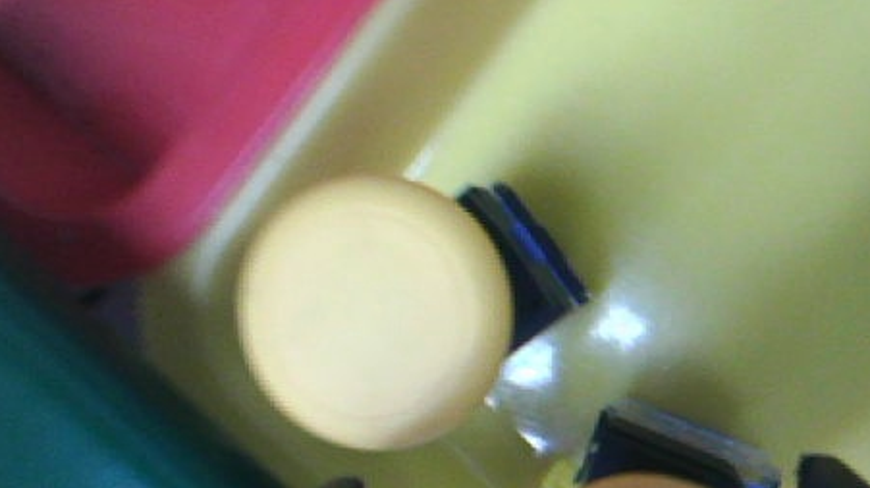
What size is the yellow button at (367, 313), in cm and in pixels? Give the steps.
Actual size ≈ 3.9 cm
Opposite edges: (238, 313), (512, 313)
Apparent size = 512 - 238 = 274 px
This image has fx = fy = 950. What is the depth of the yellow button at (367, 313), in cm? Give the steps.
Depth = focal length × actual size / apparent size = 950 × 3.9 / 274 = 13.5 cm
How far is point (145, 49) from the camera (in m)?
0.21
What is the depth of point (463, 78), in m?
0.20
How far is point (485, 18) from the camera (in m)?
0.20
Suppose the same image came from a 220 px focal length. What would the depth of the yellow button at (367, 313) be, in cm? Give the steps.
Depth = focal length × actual size / apparent size = 220 × 3.9 / 274 = 3.1 cm
